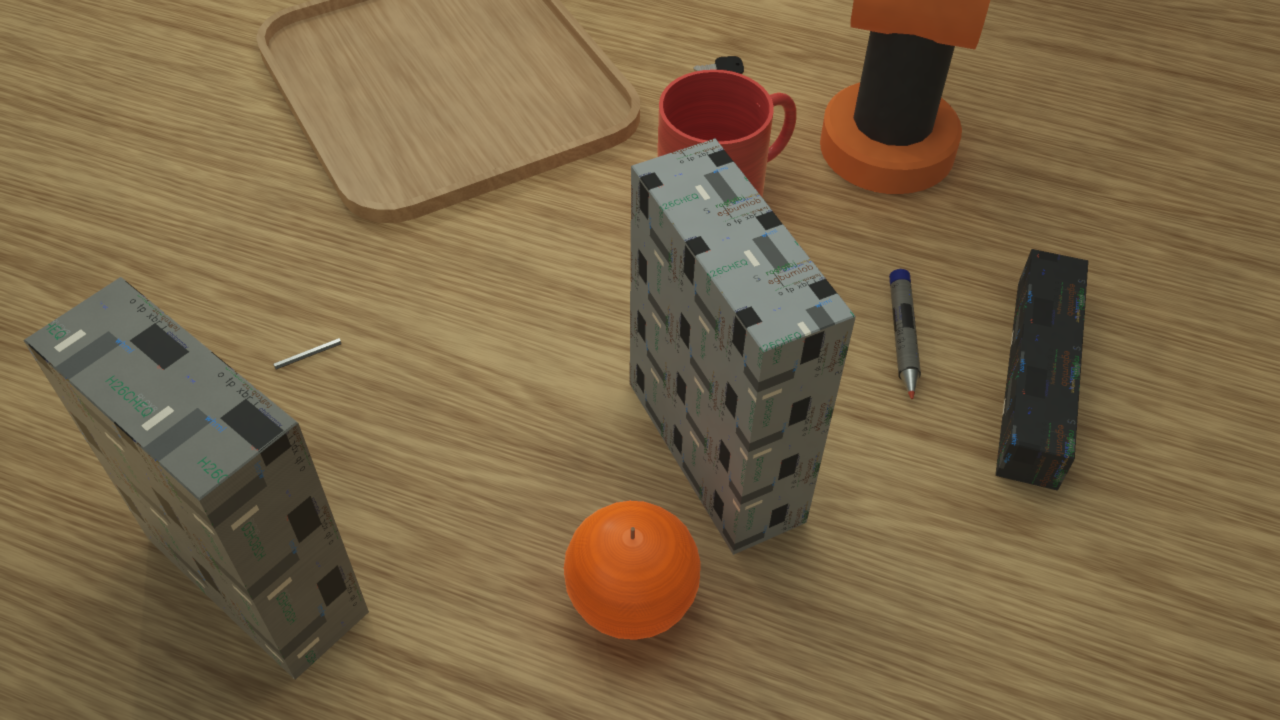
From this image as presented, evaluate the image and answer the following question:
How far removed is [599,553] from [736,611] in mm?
113

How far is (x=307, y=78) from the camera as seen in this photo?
1.068m

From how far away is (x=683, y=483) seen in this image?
0.807m

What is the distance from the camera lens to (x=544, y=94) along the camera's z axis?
1.058 metres

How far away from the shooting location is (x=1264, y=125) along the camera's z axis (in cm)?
104.7

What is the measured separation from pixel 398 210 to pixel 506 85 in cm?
18.7

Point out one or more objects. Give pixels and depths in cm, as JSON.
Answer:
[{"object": "key", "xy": [724, 64], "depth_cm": 108.7}]

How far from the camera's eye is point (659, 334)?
75.4 centimetres

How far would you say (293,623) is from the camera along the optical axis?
68.0 cm

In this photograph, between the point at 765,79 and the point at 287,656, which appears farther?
the point at 765,79

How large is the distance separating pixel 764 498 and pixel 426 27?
62.2cm

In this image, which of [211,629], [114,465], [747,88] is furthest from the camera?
[747,88]

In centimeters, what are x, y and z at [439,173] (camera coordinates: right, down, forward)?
(-16.9, -15.7, 99.2)

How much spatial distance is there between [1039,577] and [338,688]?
0.449 metres

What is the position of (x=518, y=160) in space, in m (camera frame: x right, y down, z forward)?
(-0.103, -0.170, 1.003)

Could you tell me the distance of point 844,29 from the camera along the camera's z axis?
1127 mm

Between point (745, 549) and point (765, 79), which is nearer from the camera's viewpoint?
point (745, 549)

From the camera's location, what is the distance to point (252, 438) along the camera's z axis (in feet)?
1.888
